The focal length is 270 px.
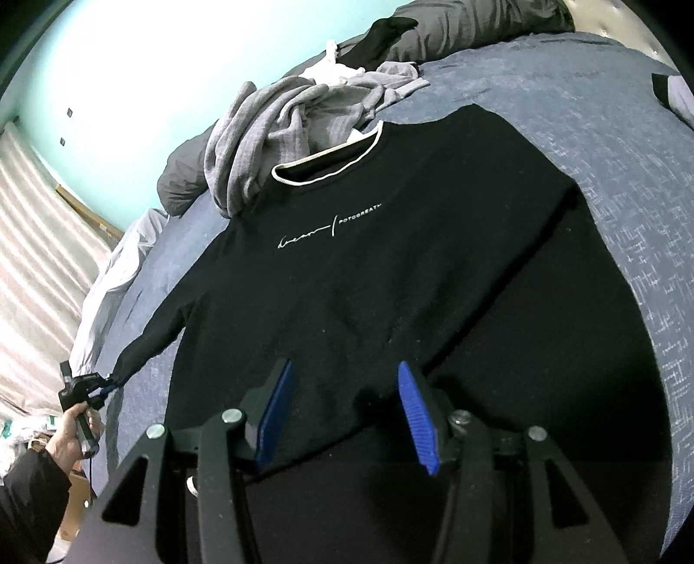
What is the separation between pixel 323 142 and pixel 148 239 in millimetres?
1216

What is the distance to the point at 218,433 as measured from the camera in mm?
66

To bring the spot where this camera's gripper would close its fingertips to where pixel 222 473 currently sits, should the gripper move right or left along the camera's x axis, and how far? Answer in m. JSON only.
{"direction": "left", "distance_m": 0.032}

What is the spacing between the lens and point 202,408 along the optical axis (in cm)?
22.5

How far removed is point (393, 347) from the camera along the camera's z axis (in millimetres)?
152

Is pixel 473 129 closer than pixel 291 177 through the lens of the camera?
Yes

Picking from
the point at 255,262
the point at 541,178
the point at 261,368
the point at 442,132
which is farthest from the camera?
the point at 255,262

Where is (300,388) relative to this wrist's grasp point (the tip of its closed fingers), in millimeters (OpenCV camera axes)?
(-32, 27, 45)

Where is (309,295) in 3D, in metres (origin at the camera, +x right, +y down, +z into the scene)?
(-0.030, -0.001, 0.222)

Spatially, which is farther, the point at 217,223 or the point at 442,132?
the point at 217,223

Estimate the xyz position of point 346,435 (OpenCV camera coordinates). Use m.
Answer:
(0.001, 0.083, 0.143)

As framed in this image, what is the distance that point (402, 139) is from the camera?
28.1 centimetres

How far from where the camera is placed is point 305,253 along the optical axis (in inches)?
10.24

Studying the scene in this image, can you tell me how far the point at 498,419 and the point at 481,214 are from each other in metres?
0.131

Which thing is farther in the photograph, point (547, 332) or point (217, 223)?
point (217, 223)

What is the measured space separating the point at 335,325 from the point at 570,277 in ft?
0.521

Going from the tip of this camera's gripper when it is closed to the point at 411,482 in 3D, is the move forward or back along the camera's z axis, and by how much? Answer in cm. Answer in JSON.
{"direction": "back", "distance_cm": 2.1}

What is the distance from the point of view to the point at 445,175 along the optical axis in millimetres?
204

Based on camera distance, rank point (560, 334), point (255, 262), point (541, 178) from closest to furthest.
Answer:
point (560, 334) < point (541, 178) < point (255, 262)

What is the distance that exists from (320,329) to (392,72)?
2.090ft

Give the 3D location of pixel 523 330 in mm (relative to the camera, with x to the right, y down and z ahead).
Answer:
(95, 18, 118)

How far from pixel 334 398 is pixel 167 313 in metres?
0.370

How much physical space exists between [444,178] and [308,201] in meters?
0.176

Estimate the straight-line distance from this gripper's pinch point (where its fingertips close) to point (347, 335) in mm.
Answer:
50

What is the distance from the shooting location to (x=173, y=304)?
1.239 ft

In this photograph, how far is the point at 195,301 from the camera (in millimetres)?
332

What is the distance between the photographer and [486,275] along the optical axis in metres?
0.139
